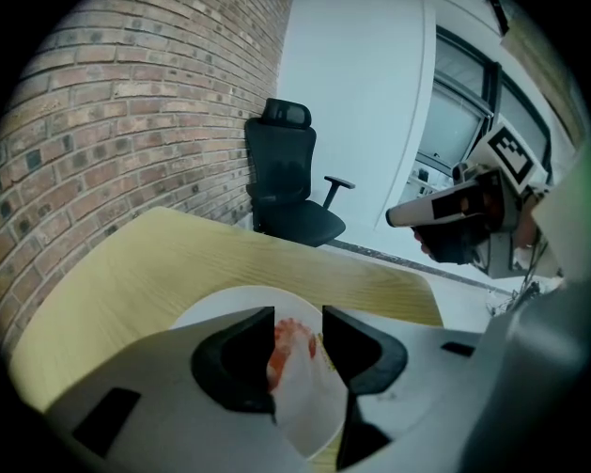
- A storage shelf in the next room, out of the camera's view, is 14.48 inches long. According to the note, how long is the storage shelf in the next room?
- 14.48 inches
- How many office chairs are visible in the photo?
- One chair
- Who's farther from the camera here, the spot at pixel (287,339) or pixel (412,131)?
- That would be pixel (412,131).
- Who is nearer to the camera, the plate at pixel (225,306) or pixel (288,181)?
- Looks like the plate at pixel (225,306).
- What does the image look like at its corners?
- Dark, with black vignetting
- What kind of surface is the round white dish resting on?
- It is resting on a light wood-grain table.
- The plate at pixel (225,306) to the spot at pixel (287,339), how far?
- Just about 6.5 cm.
